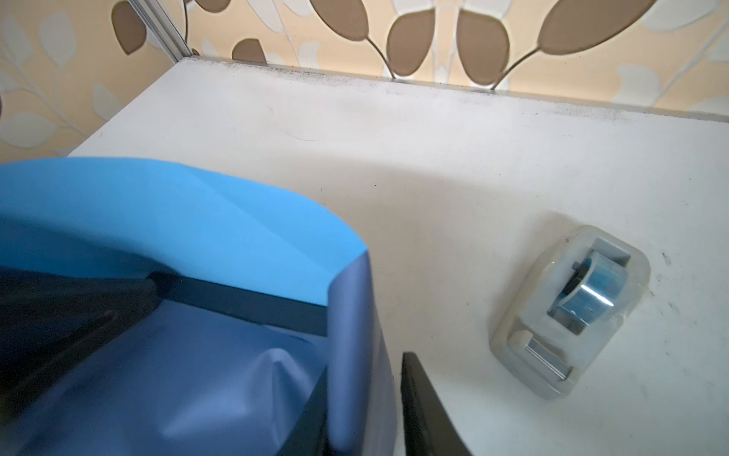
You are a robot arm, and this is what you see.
Where along the depth axis is point 670,160, counting from the camera? 27.1 cm.
Which is closest to the camera between point 651,182 and the tape dispenser at 568,312? The tape dispenser at 568,312.
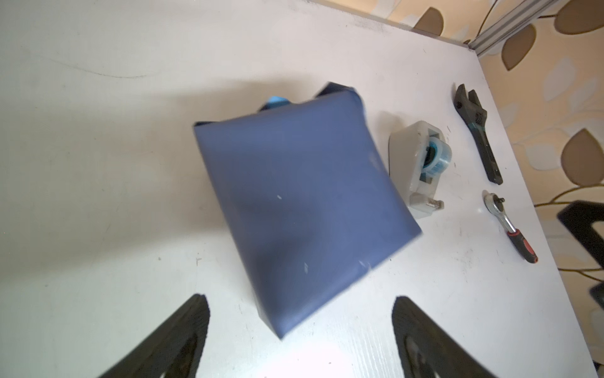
Where along the depth axis is the grey-white tape dispenser at 414,164, counting from the camera? 27.0 cm.
Which is closest to the camera between the parcel at 294,203 and the black wrench at 477,131? The parcel.
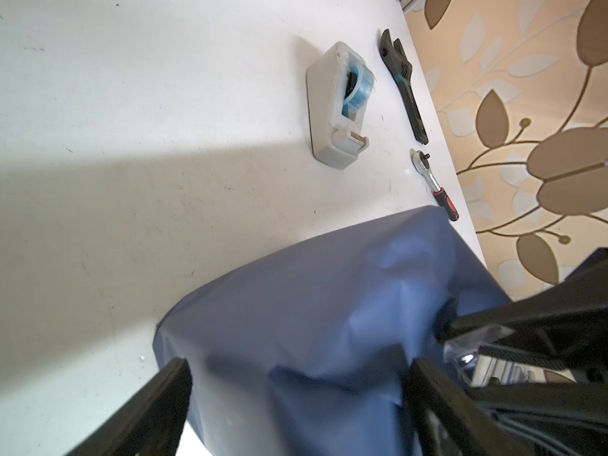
Where along the depth axis is point 159,86, counting from the camera? 19.0 cm.
Which is closest to the camera between the wrench at 402,84 and the tape dispenser at 334,106? The tape dispenser.
